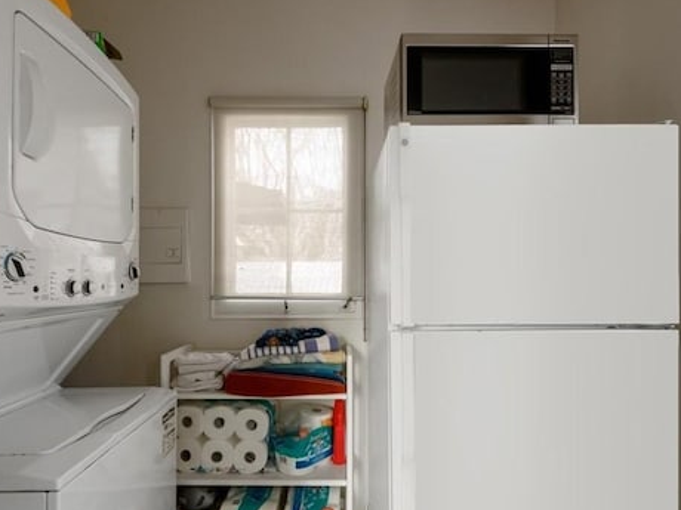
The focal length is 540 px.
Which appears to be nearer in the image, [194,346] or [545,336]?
[545,336]

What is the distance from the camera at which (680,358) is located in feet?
5.29

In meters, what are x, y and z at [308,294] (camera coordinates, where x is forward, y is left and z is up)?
(2.35, 0.14, -0.18)

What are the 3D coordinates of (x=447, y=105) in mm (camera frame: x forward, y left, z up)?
(1592, -312, 433)

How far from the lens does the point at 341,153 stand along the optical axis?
7.83ft

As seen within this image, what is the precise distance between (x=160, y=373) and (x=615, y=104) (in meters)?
1.99

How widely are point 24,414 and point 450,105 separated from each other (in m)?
1.42

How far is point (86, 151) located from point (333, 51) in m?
1.36

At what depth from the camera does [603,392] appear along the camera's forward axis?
1.28 metres

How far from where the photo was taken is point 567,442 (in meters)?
1.28

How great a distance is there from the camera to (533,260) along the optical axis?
128cm

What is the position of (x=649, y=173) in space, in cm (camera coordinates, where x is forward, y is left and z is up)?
(129, -73, 19)

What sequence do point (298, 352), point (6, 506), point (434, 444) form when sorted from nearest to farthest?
1. point (6, 506)
2. point (434, 444)
3. point (298, 352)

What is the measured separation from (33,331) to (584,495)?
136 cm

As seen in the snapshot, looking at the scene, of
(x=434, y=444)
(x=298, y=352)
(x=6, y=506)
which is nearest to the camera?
(x=6, y=506)

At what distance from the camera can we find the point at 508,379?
1.28 m

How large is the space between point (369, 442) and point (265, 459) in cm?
41

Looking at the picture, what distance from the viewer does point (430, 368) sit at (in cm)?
128

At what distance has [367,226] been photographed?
225 centimetres

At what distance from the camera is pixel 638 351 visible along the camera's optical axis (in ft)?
4.22

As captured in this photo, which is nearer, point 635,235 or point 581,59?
point 635,235

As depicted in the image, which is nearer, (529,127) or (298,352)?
(529,127)

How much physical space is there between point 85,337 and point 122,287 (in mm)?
190
